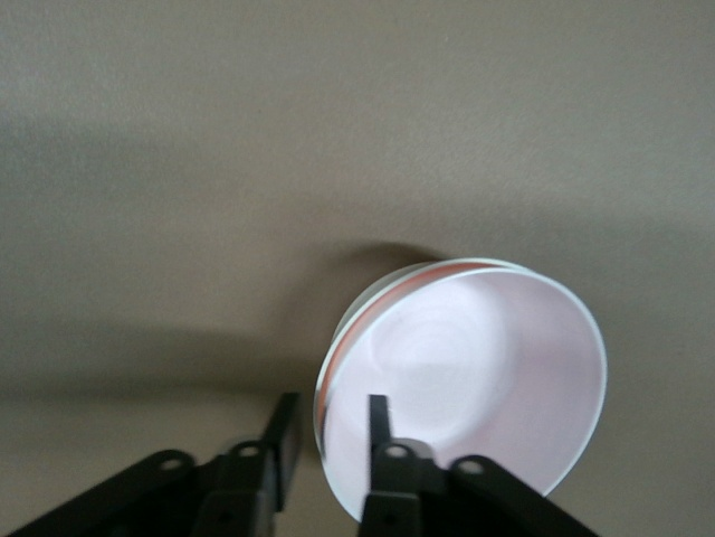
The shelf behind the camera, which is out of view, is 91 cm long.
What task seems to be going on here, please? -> Possibly gripping or stacking round containers
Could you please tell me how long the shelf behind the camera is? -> The shelf behind the camera is 91 cm long.
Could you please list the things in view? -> Nested round containers, black gripper fingers, plain surface
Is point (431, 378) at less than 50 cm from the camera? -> yes
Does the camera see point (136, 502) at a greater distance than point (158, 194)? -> no
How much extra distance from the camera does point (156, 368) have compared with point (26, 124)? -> Roughly 2.7 cm farther from the camera.
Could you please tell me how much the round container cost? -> Can't tell from the photo
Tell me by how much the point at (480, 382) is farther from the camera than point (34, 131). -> I'd say 3.8 cm.
